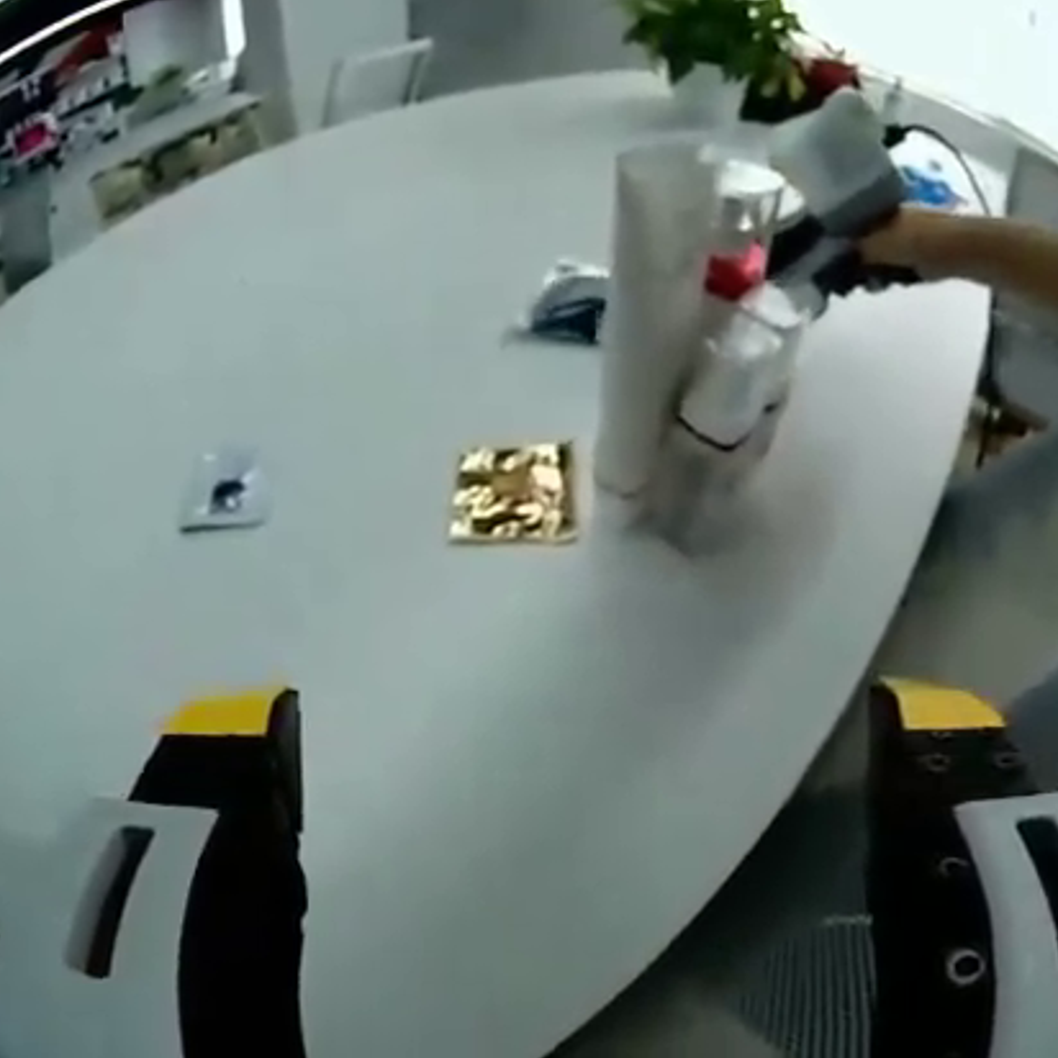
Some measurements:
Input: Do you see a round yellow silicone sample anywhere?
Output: nope
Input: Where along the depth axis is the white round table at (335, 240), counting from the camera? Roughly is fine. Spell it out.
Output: four hundred ninety-three millimetres
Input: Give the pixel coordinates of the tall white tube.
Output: (635, 317)
